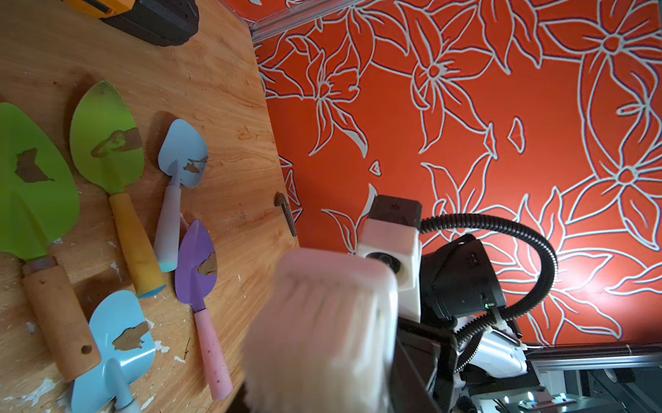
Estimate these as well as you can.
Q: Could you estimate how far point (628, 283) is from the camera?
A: About 0.653 metres from the camera.
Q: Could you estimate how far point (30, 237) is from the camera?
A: About 0.191 metres from the camera.
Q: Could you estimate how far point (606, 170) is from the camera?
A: About 0.615 metres from the camera.
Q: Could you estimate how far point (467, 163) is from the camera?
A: About 0.679 metres from the camera.
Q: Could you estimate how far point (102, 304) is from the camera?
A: About 0.217 metres from the camera.
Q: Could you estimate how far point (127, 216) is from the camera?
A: About 0.256 metres from the camera.
